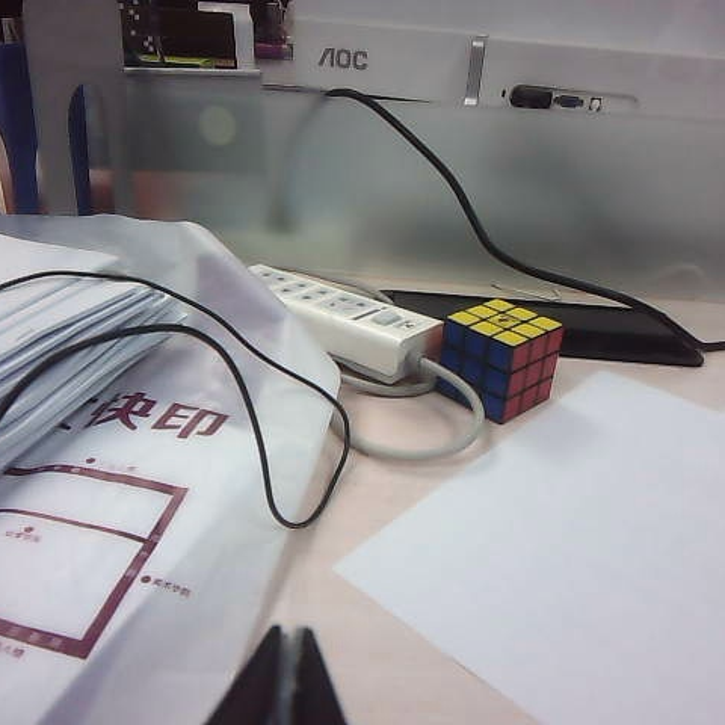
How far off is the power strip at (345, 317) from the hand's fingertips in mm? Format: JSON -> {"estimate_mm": 398}
